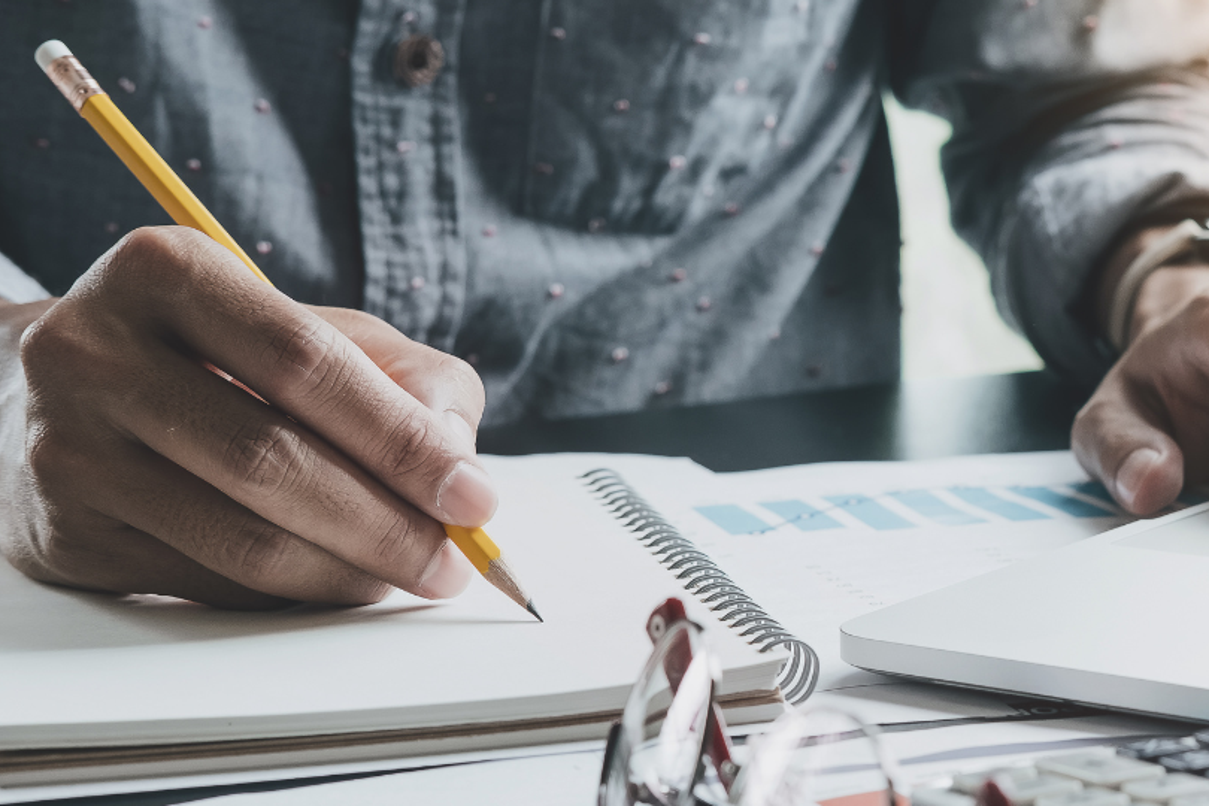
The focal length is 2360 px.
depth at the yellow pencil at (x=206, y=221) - 542 mm
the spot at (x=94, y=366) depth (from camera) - 500 mm
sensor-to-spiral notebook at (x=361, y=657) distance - 478 mm
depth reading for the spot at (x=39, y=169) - 766 mm
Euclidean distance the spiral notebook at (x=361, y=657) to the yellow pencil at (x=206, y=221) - 124 mm
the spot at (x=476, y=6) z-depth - 793 mm
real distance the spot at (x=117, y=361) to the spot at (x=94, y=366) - 5 mm
